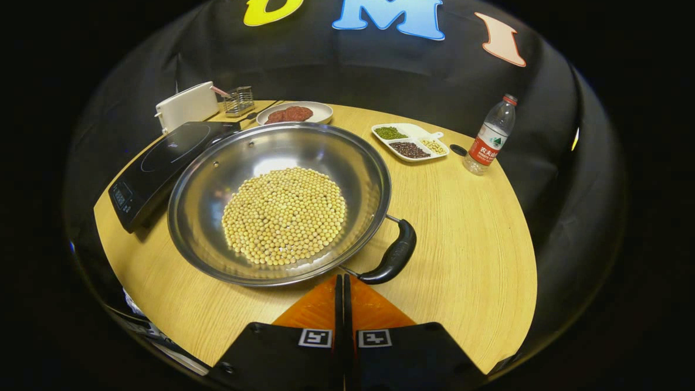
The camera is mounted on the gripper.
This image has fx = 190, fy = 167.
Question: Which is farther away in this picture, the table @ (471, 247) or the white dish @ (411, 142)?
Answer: white dish

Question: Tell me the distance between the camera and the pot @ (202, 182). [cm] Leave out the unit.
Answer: 21.5

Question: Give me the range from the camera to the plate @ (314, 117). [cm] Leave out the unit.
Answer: 48.9

